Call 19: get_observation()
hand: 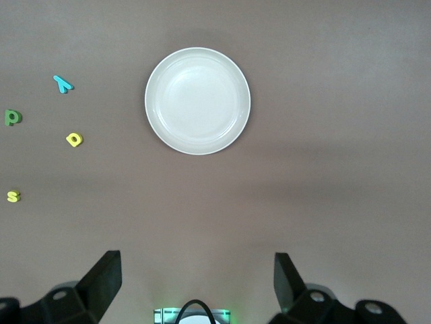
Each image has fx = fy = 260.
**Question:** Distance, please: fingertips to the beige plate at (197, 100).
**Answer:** 0.390 m.

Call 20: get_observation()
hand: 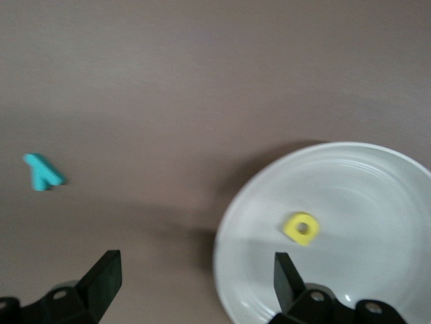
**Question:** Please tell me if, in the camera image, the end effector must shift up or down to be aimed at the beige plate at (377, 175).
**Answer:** Up.

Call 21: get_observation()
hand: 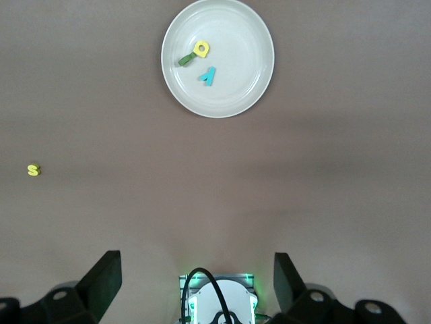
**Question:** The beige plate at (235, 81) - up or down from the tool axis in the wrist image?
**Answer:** Up.

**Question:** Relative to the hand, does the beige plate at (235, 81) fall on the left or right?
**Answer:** Right.

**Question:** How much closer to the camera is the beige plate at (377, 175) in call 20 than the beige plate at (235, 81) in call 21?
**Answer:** 0.278 m.

